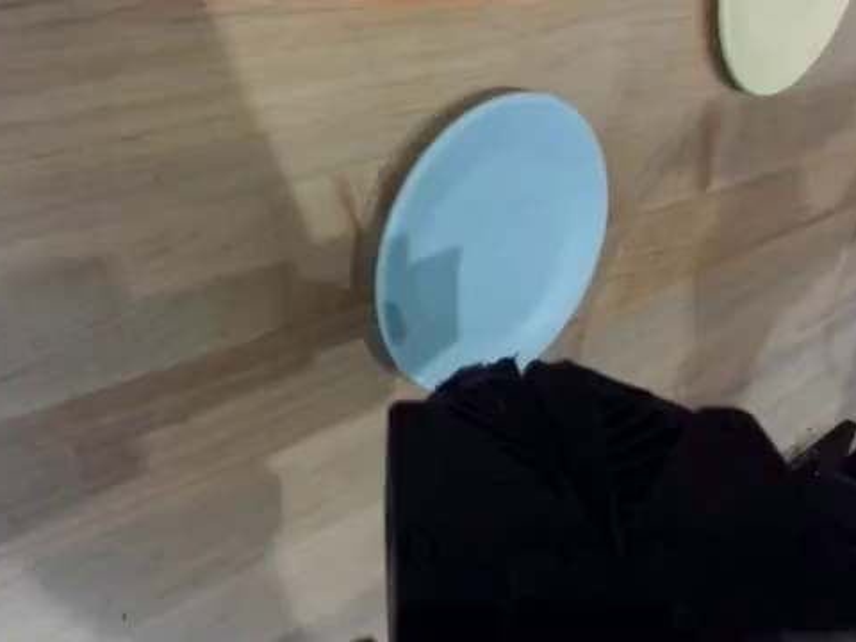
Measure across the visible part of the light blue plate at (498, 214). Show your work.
Actual size: about 11.2 cm
Edges: (420, 384), (561, 102)
Apparent size = sqrt((561 - 420)^2 + (384 - 102)^2) = 315 px
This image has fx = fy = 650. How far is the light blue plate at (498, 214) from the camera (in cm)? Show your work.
Distance from the camera = focal length * actual size / apparent size = 650 * 11.2 / 315 = 23.1 cm
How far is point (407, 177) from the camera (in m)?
0.21
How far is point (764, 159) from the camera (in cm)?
34.2
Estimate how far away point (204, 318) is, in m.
0.19
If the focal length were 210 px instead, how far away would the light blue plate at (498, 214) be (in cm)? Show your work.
Distance from the camera = focal length * actual size / apparent size = 210 * 11.2 / 315 = 7.5 cm
